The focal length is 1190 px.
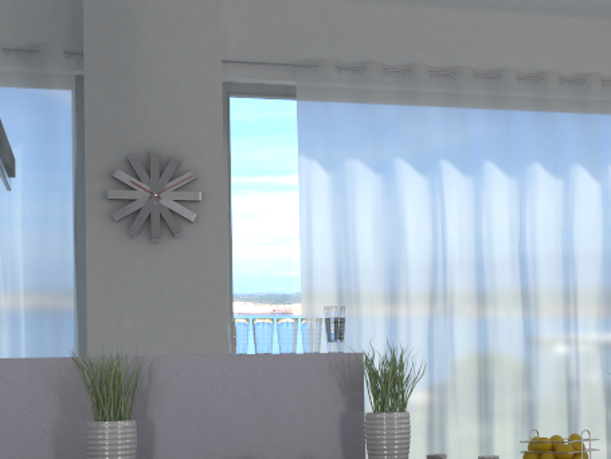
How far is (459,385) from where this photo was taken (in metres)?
7.05

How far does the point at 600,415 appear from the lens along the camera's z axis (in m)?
7.13

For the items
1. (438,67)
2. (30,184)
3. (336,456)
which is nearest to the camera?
(336,456)

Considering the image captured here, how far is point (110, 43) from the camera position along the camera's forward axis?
22.7ft

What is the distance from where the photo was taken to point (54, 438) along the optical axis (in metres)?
3.79

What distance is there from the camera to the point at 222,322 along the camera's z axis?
679 centimetres

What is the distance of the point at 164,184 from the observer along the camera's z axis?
6.79 meters

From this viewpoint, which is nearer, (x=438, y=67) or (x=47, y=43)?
(x=47, y=43)

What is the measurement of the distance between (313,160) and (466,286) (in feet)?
3.86

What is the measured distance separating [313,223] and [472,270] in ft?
3.25

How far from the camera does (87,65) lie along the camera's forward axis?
6.87 m

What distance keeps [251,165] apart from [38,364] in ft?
11.6

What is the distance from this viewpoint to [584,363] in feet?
23.7

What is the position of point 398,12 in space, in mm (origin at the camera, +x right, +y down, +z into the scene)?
(570, -1314, 7370)

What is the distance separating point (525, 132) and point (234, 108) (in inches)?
70.1

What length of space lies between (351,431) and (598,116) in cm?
407

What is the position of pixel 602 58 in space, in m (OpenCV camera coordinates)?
(1.89, -1.10, 7.56)

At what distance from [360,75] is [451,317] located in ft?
5.05

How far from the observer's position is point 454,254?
23.5 ft

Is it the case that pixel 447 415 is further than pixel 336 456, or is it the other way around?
pixel 447 415

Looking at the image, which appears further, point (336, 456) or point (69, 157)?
point (69, 157)

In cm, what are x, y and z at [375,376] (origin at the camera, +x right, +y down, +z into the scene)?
(23, 48, 386)

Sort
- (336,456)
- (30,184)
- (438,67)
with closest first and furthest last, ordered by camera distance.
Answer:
(336,456) → (30,184) → (438,67)
